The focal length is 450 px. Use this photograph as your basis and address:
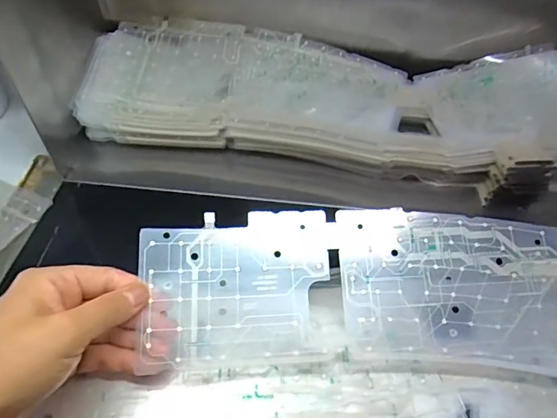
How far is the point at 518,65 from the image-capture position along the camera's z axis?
0.442 metres

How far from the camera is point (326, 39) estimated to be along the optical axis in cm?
45.7

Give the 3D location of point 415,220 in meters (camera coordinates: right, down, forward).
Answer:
(0.098, 0.008, 0.319)

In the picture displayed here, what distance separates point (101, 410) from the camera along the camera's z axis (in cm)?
28.3

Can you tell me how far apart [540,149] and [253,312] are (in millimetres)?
302

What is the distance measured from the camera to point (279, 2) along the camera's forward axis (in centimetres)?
43.2

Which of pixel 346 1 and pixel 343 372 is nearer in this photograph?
pixel 343 372

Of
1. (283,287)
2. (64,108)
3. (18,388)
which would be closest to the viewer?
(18,388)

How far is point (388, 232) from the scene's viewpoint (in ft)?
1.038

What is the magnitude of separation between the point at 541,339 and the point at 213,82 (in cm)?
34.1

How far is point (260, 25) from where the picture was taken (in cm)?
45.0

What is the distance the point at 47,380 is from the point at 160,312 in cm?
7.5

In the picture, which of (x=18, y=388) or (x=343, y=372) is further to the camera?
(x=343, y=372)

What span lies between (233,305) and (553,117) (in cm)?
34.2

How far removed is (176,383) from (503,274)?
23.2cm

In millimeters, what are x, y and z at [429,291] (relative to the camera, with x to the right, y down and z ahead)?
(103, 56, 305)

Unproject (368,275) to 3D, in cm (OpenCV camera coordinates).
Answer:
(6.2, 4.5, 30.6)

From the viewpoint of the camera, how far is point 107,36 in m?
0.448

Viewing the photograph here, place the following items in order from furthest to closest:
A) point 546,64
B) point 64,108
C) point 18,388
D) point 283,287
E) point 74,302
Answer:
point 546,64 → point 64,108 → point 283,287 → point 74,302 → point 18,388

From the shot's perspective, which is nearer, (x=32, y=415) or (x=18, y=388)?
(x=18, y=388)

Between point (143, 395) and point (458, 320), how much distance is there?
0.209m

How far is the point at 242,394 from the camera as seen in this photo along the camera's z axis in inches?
11.25

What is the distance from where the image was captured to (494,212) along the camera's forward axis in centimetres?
40.2
